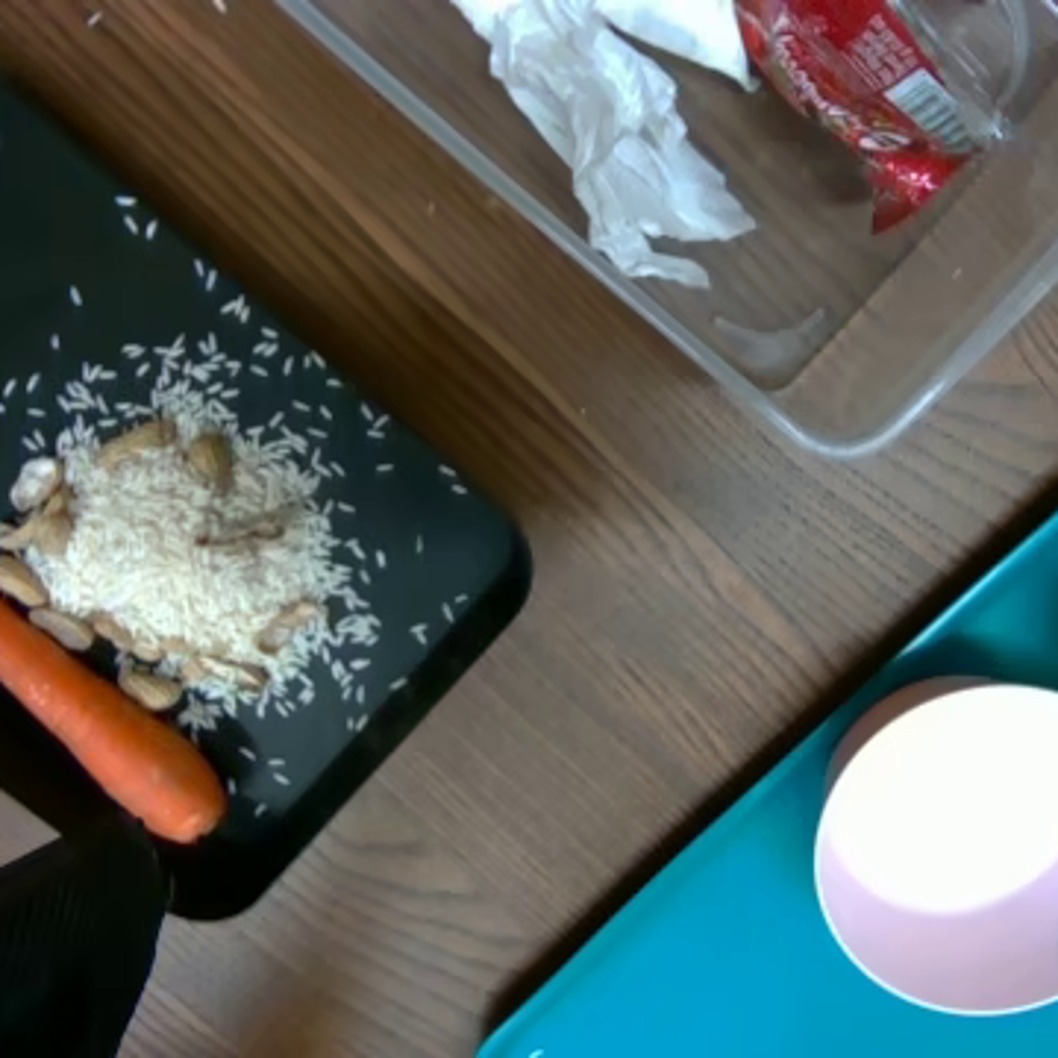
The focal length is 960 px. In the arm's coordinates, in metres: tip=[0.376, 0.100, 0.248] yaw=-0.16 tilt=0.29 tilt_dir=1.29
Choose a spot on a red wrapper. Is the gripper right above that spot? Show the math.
Red wrapper: pixel (839, 57)
Spot straight below the gripper: (591, 506)
Offset right in the picture ≈ 0.075 m
Offset up in the picture ≈ 0.145 m
Picture right, in the arm's axes = (cos(yaw), sin(yaw)) = (cos(-0.16), sin(-0.16)) = (0.987, -0.159)
Picture up, in the arm's axes = (-sin(yaw), cos(yaw)) = (0.159, 0.987)
Move = offset right × picture right + offset up × picture up = 0.075 × (0.987, -0.159) + 0.145 × (0.159, 0.987) = (0.097, 0.131) m
Goal = tip + move = (0.376, 0.100) + (0.097, 0.131) = (0.473, 0.231) m
Length of the move = √(0.097² + 0.131²) = 0.163 m
Lined up (within 0.02 m)? 0.163 ≥ 0.02, so no
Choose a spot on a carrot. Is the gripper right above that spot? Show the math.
Carrot: pixel (148, 765)
Spot straight below the gripper: (591, 506)
Offset right in the picture ≈ -0.152 m
Offset up in the picture ≈ -0.088 m
Picture right, in the arm's axes = (cos(yaw), sin(yaw)) = (cos(-0.16), sin(-0.16)) = (0.987, -0.159)
Picture up, in the arm's axes = (-sin(yaw), cos(yaw)) = (0.159, 0.987)
Move = offset right × picture right + offset up × picture up = -0.152 × (0.987, -0.159) + (-0.088) × (0.159, 0.987) = (-0.164, -0.063) m
Goal = tip + move = (0.376, 0.100) + (-0.164, -0.063) = (0.212, 0.037) m
Length of the move = √((-0.164)² + (-0.063)²) = 0.176 m
Lined up (within 0.02 m)? 0.176 ≥ 0.02, so no
